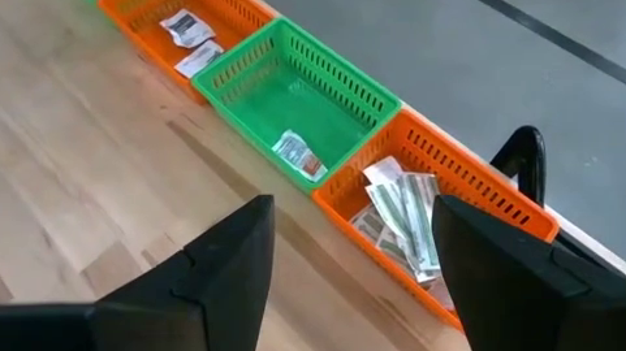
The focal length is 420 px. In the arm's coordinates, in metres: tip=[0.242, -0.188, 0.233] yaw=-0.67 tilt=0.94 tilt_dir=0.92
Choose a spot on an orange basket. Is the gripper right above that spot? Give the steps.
Orange basket: at (409, 139)
Where the gripper would land: (340, 342)
Gap right in the picture ≈ 0.062 m
Gap up in the picture ≈ 0.157 m
Picture right, in the arm's axes = (cos(yaw), sin(yaw)) = (cos(-0.67), sin(-0.67)) = (0.784, -0.621)
Picture up, in the arm's axes = (-sin(yaw), cos(yaw)) = (0.621, 0.784)
Move = gap right × picture right + gap up × picture up = 0.062 × (0.784, -0.621) + 0.157 × (0.621, 0.784) = (0.146, 0.085) m
New position = tip + move = (0.242, -0.188) + (0.146, 0.085) = (0.388, -0.103) m
Length of the move = √(0.146² + 0.085²) = 0.169 m
Lined up (within 0.02 m)? 0.169 ≥ 0.02, so no
